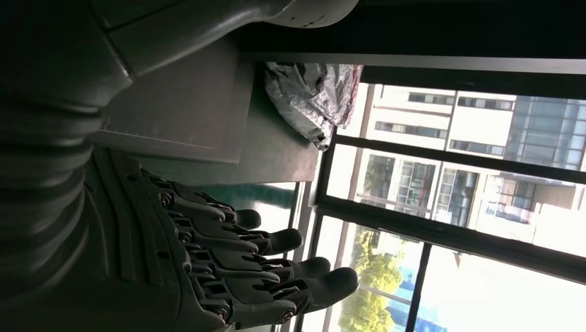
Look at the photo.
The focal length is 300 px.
measured depth of the point at (x=446, y=13) (cm) = 30.3
the point at (x=549, y=39) distance from lens (cm) = 26.9
the point at (x=430, y=43)/the point at (x=248, y=43) farther from lens = point at (x=248, y=43)
range delta the point at (x=288, y=43) minus the point at (x=559, y=31) (cm) = 11.3
the point at (x=430, y=31) z-depth (cm) = 30.9
